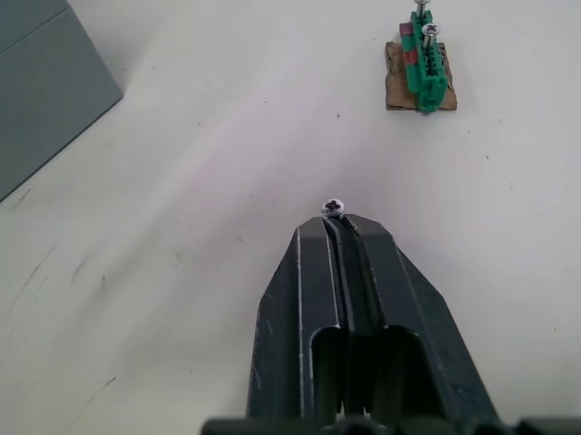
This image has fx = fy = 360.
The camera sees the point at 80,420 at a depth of 93 millimeters.
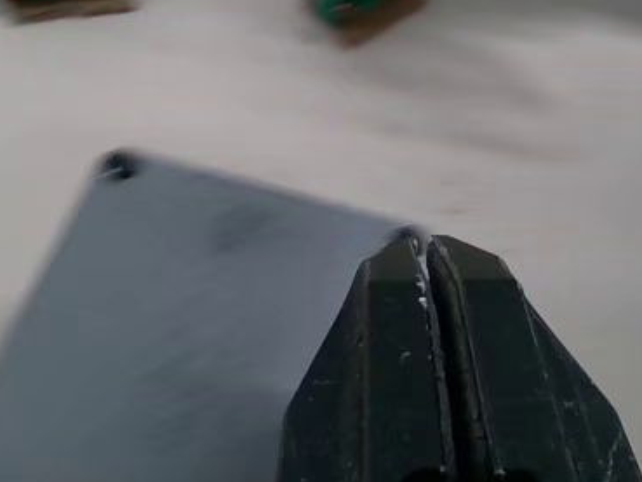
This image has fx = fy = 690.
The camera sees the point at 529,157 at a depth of 230 millimeters.
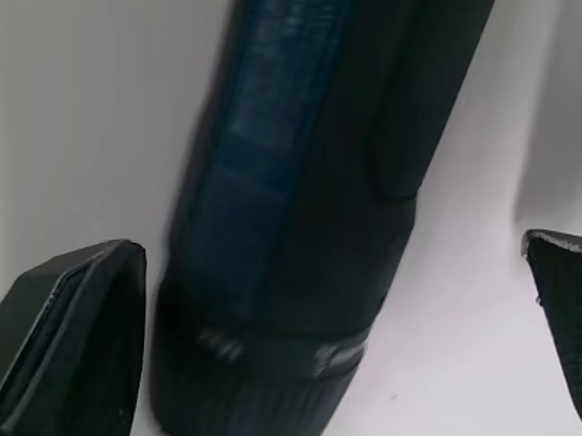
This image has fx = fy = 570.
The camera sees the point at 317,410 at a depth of 95 millimeters.
